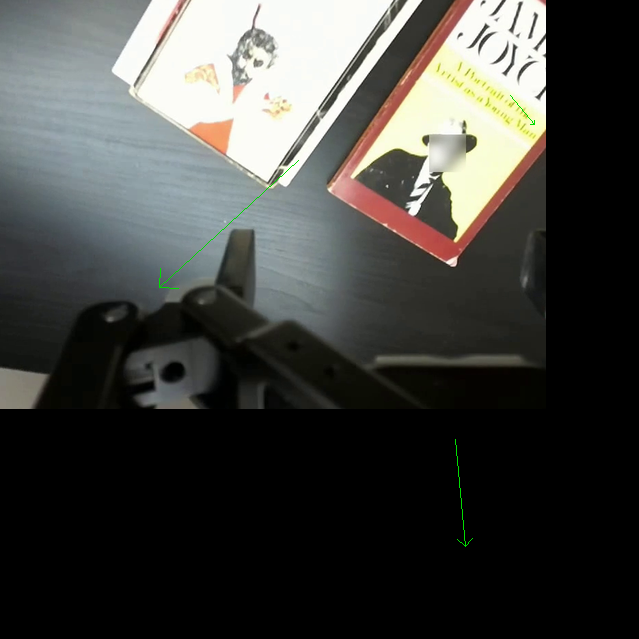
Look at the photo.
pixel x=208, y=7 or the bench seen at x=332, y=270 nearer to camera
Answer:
pixel x=208, y=7
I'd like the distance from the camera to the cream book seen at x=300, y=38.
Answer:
approximately 31.6 centimeters
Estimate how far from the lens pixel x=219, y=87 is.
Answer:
approximately 32.9 centimeters
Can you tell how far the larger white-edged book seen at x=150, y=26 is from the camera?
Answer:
approximately 32.0 centimeters
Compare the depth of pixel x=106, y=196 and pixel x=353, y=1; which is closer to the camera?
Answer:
pixel x=353, y=1
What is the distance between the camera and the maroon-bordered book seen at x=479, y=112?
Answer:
approximately 32.3 centimeters
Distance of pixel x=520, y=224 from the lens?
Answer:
approximately 36.1 centimeters
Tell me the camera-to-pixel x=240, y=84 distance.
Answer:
approximately 32.9 centimeters
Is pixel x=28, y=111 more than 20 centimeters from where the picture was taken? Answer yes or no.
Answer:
yes
